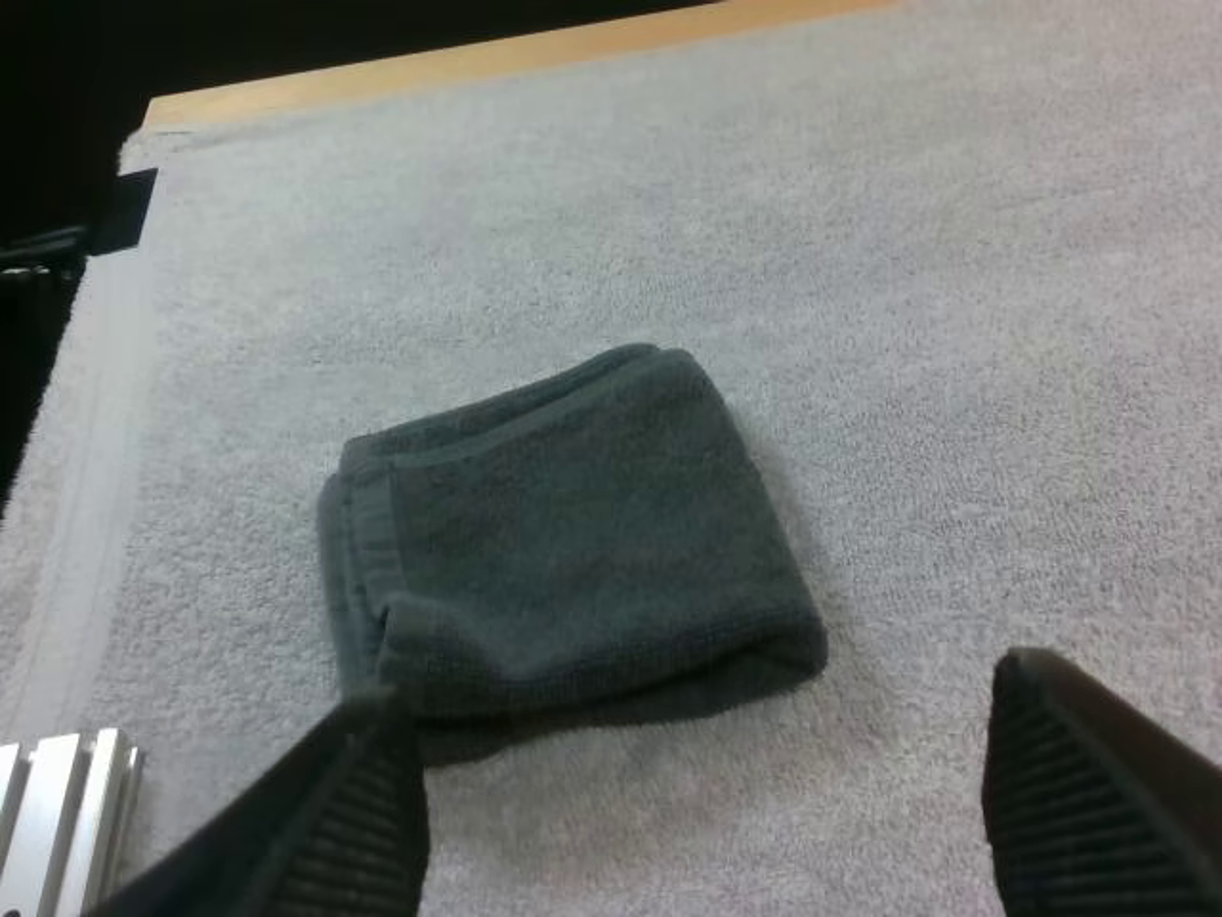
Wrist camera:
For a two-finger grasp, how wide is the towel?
About 15.5 centimeters

